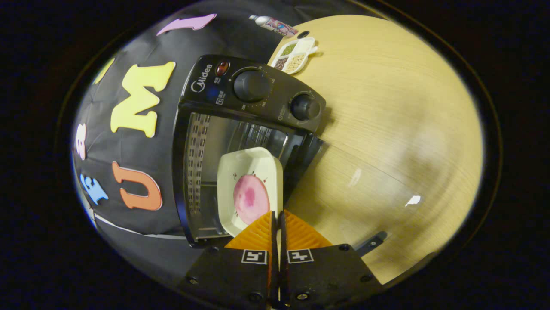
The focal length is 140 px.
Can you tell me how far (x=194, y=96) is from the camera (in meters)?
0.093

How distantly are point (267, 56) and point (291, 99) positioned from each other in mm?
458

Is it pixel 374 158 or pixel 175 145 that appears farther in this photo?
pixel 374 158

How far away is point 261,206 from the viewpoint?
0.169m

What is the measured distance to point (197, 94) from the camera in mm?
93

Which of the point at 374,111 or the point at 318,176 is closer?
the point at 374,111

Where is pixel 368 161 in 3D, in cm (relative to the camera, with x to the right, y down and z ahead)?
(11.9, 0.6, 14.9)

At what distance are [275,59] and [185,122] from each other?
388 mm

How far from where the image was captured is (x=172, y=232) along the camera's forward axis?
506mm

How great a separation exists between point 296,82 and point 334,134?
10.4 cm

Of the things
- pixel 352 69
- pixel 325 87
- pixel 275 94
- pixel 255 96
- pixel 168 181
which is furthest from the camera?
pixel 168 181

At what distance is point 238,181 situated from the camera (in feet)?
0.699

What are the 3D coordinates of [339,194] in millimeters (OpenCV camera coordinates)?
(91, 60, 178)

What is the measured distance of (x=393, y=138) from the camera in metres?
0.120

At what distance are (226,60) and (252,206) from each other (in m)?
0.198

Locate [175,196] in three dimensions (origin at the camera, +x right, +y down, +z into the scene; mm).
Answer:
(-130, 57, 140)

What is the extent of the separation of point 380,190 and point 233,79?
8.29 inches

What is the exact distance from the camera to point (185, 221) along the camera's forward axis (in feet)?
0.539

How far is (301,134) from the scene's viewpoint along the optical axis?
7.59 inches

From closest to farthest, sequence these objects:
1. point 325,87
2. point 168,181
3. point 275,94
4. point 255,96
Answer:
1. point 255,96
2. point 275,94
3. point 325,87
4. point 168,181

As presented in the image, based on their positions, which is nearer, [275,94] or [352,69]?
[275,94]

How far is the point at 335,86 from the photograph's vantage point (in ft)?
0.620

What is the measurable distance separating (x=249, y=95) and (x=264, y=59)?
1.575 ft
